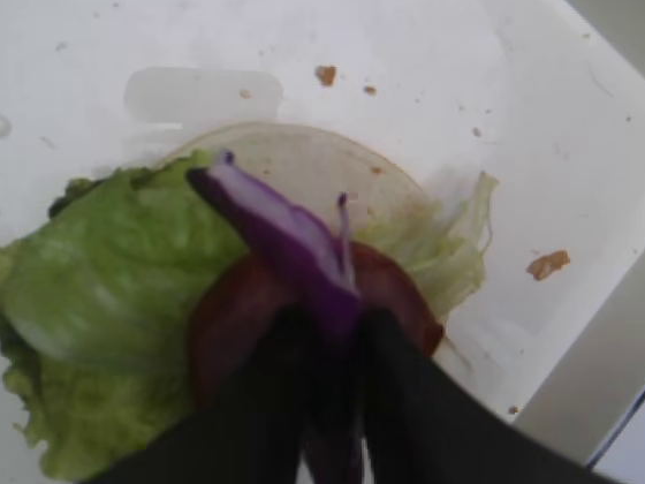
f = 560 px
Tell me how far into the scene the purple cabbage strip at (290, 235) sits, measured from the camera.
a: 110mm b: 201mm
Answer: a
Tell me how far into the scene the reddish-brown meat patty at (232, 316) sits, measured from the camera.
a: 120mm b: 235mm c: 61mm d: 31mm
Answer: a
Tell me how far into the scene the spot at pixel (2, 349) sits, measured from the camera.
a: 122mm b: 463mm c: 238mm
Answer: a
